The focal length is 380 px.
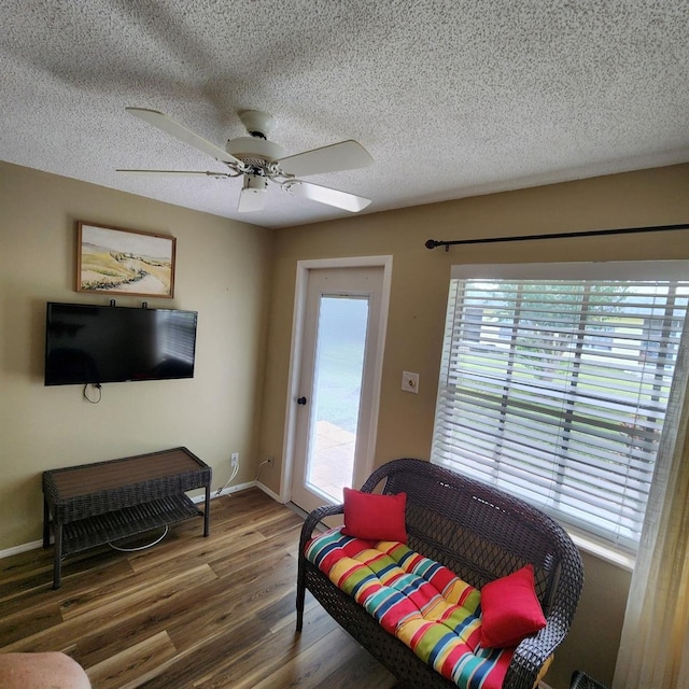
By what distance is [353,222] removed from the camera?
2.81 metres

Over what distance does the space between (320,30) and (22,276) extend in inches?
93.7

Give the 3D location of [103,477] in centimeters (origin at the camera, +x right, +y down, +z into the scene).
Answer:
(-161, 89, 252)

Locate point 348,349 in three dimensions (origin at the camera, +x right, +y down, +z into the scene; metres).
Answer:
(0.03, 0.04, 2.93)

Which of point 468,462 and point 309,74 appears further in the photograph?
point 468,462

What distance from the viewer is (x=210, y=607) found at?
7.11 ft

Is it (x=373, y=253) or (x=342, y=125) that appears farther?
(x=373, y=253)

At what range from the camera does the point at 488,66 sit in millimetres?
1051

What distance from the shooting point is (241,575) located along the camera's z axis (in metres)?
2.46

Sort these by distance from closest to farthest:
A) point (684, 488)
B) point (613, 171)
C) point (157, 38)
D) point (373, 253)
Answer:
1. point (157, 38)
2. point (684, 488)
3. point (613, 171)
4. point (373, 253)

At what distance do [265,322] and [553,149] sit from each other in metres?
2.67

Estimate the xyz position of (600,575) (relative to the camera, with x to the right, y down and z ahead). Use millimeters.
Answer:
(1136, 1026, 1678)

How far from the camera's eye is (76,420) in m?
2.60

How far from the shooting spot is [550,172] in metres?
1.76

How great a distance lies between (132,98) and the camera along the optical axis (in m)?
1.35

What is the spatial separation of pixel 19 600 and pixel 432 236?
3.15m

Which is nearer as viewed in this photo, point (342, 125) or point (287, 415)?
point (342, 125)

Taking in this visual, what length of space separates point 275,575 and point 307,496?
2.68ft

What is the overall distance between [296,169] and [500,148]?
2.81 ft

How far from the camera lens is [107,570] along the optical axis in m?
2.38

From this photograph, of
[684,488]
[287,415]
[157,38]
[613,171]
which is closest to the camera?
[157,38]

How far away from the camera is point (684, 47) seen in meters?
0.92

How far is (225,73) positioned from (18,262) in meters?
2.00
